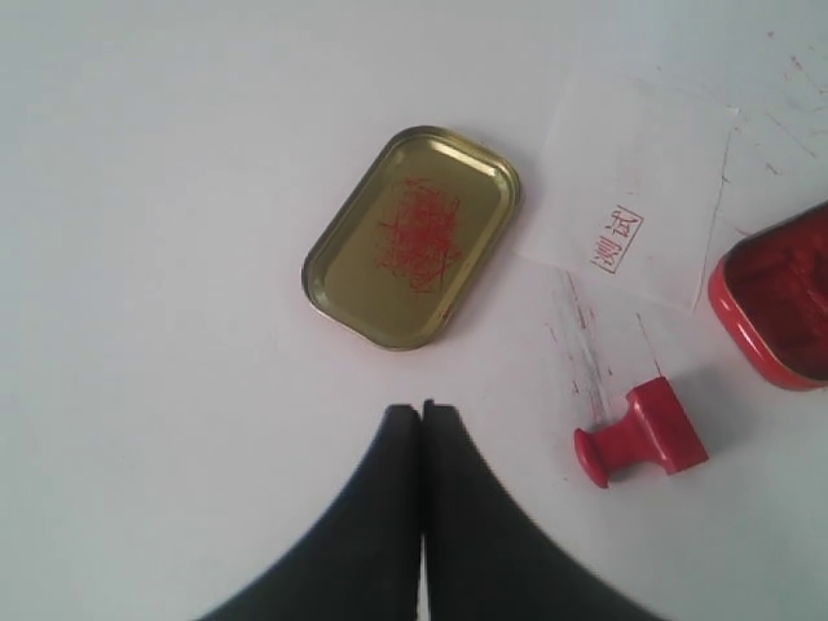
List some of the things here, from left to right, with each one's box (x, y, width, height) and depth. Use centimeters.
red ink pad container: [301, 127, 220, 222]; 35.1 cm
red stamp: [376, 179, 86, 115]; 35.6 cm
white paper sheet: [516, 71, 220, 238]; 37.6 cm
red stamp: [591, 204, 52, 70]; 36.0 cm
red ink pad container: [709, 203, 119, 186]; 33.5 cm

